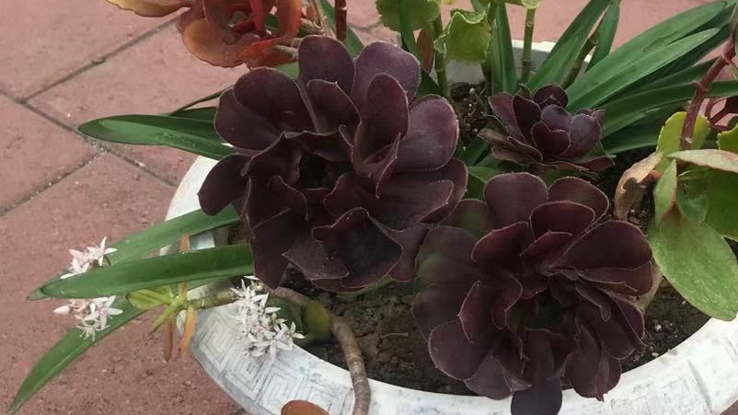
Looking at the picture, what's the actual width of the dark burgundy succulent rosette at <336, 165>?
Approximately 11.2 centimeters

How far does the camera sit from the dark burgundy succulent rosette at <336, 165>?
Approximately 69.0 centimeters

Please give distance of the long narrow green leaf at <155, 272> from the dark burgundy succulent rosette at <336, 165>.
Approximately 12.0 centimeters

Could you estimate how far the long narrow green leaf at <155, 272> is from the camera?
Approximately 74.9 centimeters

